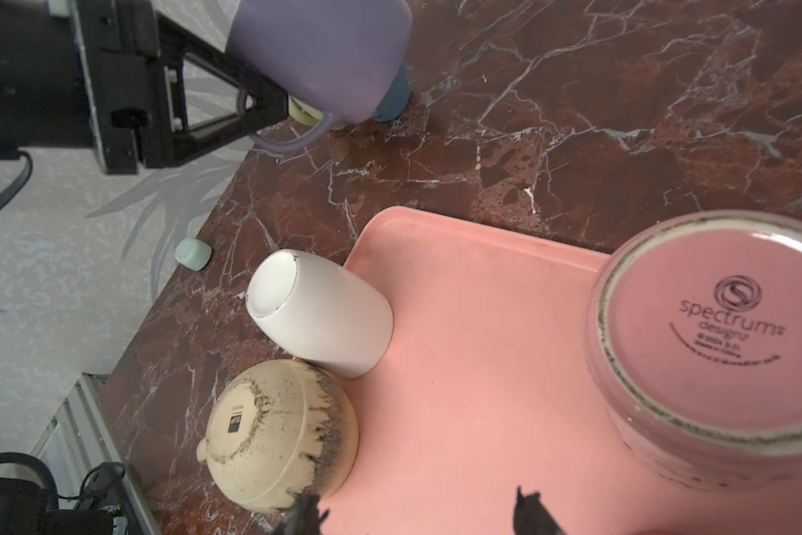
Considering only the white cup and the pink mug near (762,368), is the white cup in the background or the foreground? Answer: the background
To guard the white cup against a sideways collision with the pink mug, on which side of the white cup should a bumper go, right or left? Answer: right
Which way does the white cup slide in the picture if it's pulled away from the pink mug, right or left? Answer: left
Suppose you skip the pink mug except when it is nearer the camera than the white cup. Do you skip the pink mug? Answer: no
